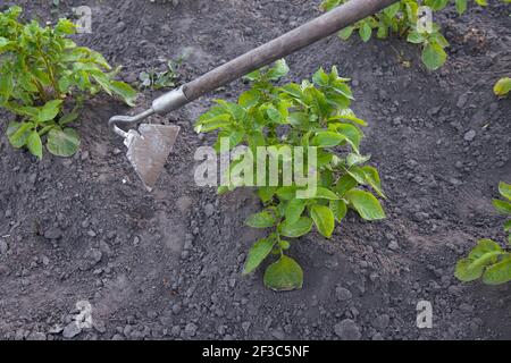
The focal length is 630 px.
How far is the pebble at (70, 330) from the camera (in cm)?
239.5
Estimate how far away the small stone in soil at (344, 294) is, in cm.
233.2
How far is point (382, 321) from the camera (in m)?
2.295
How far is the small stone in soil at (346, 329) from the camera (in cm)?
227.5
